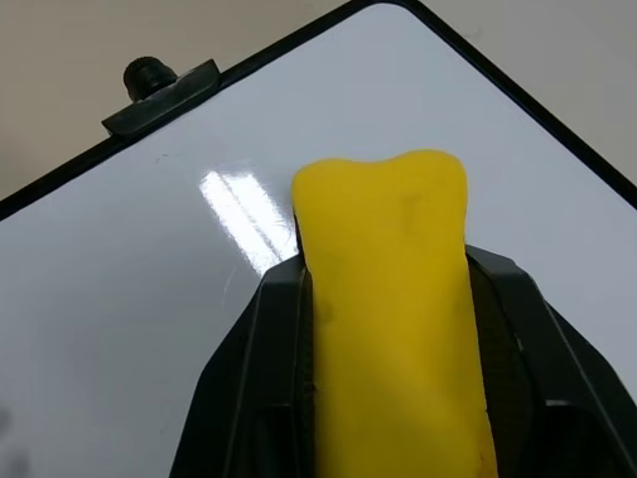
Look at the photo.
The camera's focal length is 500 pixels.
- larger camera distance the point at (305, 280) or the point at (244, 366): point at (305, 280)
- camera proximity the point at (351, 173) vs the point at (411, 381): point at (411, 381)
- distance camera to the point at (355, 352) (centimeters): 8.2
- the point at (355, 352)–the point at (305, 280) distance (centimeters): 1.5
